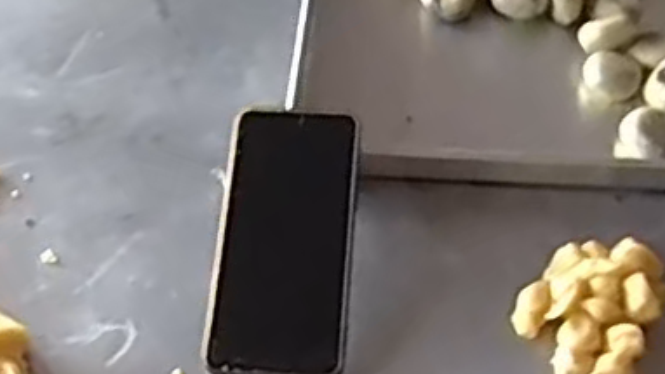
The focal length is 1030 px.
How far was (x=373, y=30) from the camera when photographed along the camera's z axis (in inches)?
29.65

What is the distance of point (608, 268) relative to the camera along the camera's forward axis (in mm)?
581

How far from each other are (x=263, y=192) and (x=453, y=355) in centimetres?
14.2

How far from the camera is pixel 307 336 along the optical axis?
0.561m

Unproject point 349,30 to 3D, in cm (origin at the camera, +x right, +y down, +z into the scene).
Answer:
(1.2, -11.4, 74.7)

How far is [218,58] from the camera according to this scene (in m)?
0.739

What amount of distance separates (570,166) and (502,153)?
4.4cm

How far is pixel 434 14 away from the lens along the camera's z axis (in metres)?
0.754

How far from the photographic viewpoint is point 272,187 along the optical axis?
596mm

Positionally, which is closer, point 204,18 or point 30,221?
point 30,221

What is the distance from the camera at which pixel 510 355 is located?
570mm

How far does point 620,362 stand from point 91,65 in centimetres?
41.5

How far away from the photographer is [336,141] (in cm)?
62.2

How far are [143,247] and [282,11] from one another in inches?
9.17

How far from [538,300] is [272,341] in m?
0.151

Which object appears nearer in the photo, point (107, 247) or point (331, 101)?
point (107, 247)

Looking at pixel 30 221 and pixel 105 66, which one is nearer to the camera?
pixel 30 221

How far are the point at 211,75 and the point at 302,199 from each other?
0.167m

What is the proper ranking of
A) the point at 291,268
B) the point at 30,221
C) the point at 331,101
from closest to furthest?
the point at 291,268
the point at 30,221
the point at 331,101

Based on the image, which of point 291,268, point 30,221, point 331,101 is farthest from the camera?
point 331,101

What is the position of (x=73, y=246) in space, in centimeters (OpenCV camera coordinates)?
(-15.8, 3.6, 63.1)

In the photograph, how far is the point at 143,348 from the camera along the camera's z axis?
1.904 ft

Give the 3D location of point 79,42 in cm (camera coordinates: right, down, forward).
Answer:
(-18.4, -10.5, 74.8)
